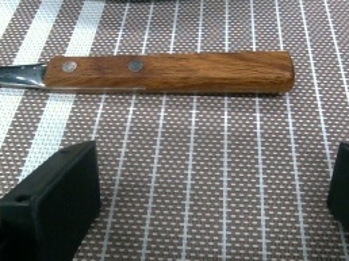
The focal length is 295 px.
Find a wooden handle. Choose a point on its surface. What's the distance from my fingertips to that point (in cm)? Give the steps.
Where the fingertips would meet: pixel (207, 162), depth ≈ 11.2 cm
Wooden handle: pixel (169, 72), depth ≈ 11.4 cm
Ahead = object depth − fingertip depth = 11.4 − 11.2 = 0.2 cm
Right of the fingertips ≈ -1.5 cm
Down from the fingertips ≈ -3.5 cm
Distance = √(ahead² + right² + down²) = √(0.2² + (-1.5)² + (-3.5)²) = 3.8 cm
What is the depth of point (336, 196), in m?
0.092
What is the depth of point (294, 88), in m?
0.124
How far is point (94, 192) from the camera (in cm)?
8.5
